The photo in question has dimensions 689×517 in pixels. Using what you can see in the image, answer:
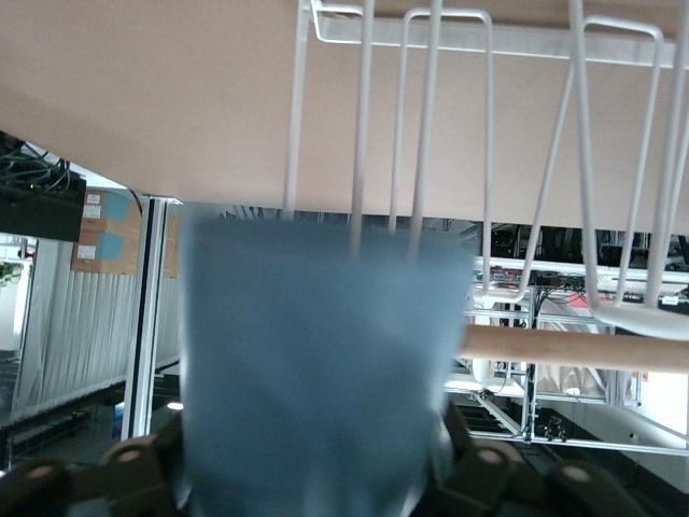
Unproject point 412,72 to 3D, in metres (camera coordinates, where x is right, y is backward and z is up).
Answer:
(0.046, -0.294, 0.135)

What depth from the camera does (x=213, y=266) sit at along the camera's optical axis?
8.6 centimetres

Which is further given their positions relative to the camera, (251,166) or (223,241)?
(251,166)

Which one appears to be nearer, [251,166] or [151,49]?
[151,49]

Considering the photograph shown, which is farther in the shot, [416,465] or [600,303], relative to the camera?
[600,303]

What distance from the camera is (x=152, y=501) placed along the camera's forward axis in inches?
3.30

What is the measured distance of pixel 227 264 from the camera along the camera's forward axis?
0.085 m

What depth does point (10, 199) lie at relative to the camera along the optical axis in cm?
62.7

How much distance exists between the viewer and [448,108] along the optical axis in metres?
0.344

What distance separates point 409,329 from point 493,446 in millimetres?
50

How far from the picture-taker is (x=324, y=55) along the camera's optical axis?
0.280 metres

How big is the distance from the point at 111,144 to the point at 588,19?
1.692 ft

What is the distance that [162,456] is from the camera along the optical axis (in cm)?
11.1

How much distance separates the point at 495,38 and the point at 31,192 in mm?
714

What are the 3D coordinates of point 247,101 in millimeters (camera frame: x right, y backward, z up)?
(-88, -362, 141)

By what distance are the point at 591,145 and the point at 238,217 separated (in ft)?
1.380

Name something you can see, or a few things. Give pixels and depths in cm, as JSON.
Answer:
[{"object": "cup", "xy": [318, 365], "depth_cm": 8.9}, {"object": "rod", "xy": [570, 350], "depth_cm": 15.7}]

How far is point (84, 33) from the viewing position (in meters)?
0.276
